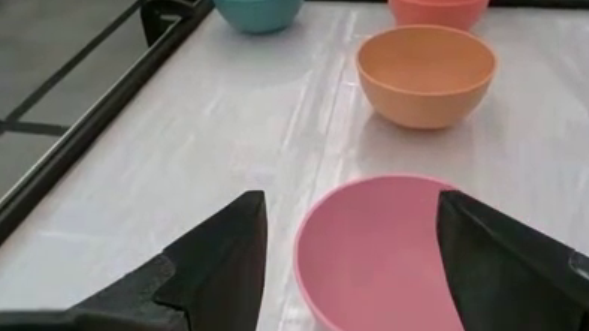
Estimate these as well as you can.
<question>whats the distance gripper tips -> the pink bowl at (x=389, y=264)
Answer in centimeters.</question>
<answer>around 27 cm</answer>
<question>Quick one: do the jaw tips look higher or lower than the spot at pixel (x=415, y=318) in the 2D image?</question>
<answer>higher</answer>
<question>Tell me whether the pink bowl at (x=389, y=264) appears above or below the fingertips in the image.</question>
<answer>below</answer>
